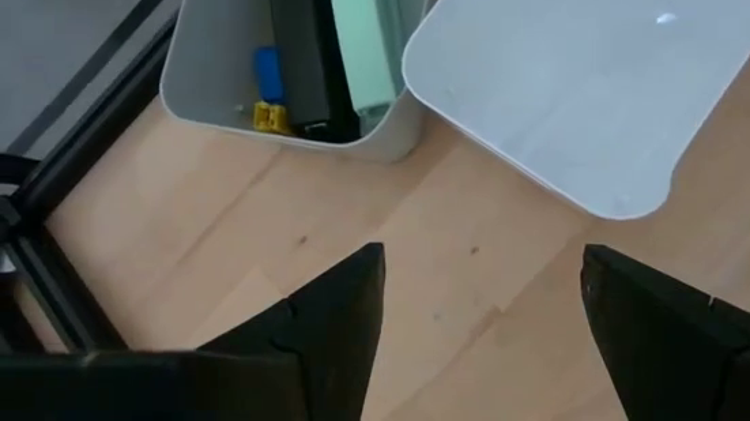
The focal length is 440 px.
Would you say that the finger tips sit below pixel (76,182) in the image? Yes.
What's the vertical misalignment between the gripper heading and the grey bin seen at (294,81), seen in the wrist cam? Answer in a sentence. Move 2.1 cm up.
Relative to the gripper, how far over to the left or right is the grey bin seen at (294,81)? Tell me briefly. About 9.9 cm to the left.
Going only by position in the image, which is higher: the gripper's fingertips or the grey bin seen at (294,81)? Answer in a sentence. In the image, the grey bin seen at (294,81) appears higher than the gripper's fingertips.
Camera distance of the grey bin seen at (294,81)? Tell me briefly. Approximately 26.8 cm.
